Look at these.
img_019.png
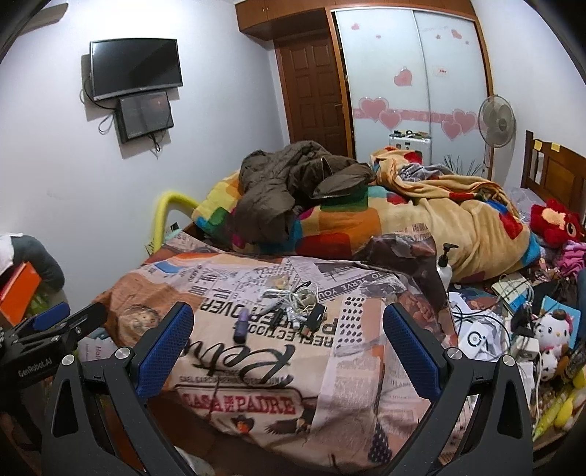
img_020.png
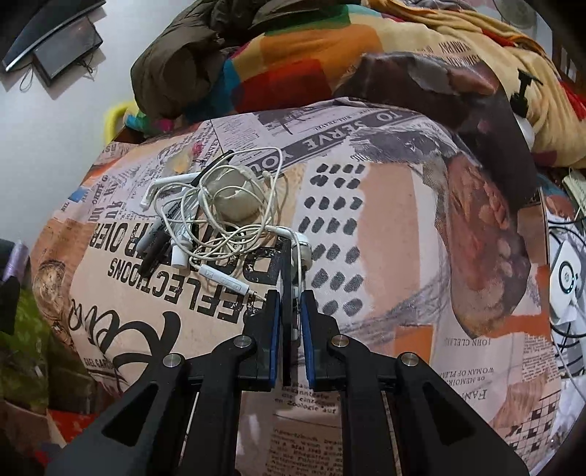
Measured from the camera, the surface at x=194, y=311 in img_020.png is 0.5 ft away.
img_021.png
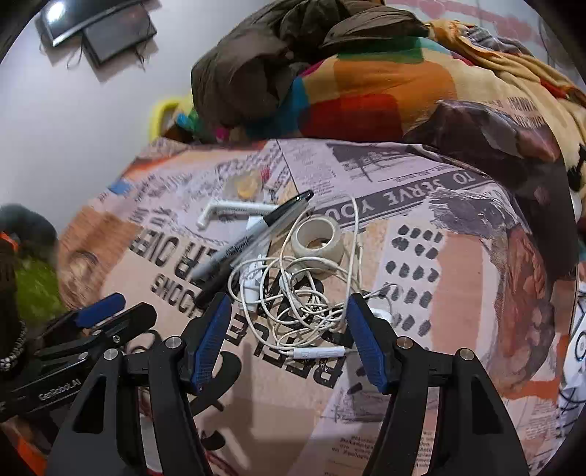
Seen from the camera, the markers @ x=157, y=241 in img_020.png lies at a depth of 0.6 ft.
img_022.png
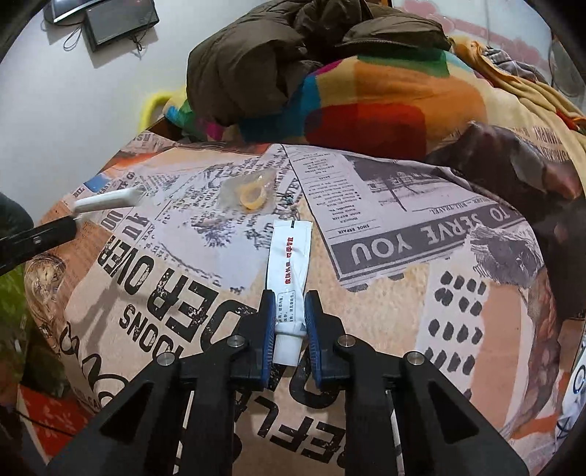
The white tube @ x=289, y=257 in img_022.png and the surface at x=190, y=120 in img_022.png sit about 1.8 ft from each other.
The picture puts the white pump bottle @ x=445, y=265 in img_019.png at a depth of 1.4 ft.
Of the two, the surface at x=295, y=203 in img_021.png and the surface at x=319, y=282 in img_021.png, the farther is the surface at x=295, y=203 in img_021.png.
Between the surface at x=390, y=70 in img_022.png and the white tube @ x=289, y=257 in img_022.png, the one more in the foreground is the white tube @ x=289, y=257 in img_022.png.
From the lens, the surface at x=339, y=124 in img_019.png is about 8.2 ft away.
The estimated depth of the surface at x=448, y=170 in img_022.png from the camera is 0.6 ft.
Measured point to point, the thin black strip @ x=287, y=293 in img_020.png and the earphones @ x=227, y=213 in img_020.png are 0.3 ft apart.
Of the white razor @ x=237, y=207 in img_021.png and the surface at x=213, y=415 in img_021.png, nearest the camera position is the surface at x=213, y=415 in img_021.png.
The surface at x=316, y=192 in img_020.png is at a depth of 0.5 ft.
